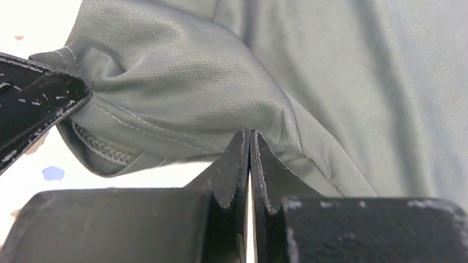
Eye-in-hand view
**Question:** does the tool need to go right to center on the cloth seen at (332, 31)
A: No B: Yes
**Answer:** B

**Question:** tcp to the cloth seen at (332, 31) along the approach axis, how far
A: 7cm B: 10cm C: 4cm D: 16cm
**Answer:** A

